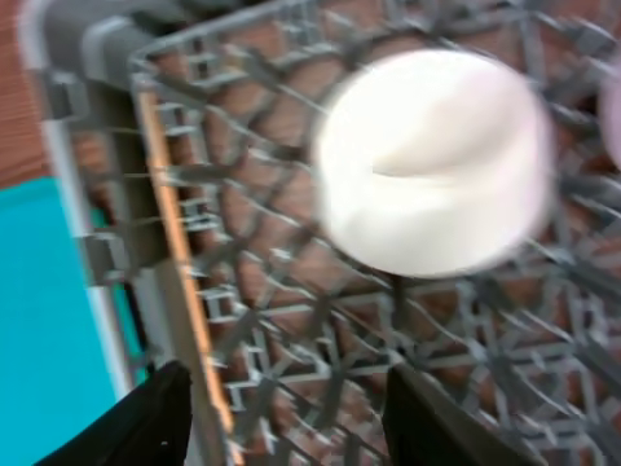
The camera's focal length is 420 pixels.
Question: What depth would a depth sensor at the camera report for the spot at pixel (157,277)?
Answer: 0.285 metres

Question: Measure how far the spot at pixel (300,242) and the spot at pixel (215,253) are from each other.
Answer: 0.067 metres

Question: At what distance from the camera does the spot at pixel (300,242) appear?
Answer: 0.311 metres

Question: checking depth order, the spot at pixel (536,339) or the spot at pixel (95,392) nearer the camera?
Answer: the spot at pixel (536,339)

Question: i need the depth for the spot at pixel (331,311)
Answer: 0.313 metres

